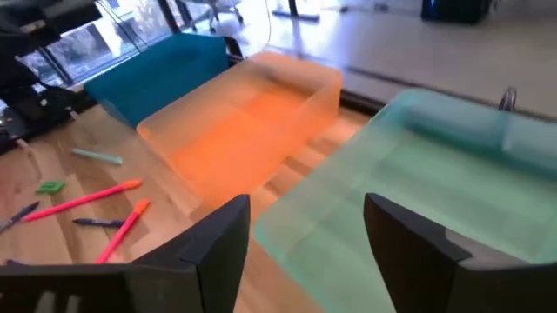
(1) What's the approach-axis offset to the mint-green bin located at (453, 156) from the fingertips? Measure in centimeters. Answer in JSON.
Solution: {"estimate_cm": 21.3}
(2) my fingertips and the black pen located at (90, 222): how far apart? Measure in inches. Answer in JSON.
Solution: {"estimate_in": 15.2}
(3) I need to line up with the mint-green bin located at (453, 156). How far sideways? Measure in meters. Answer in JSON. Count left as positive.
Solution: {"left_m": -0.189}
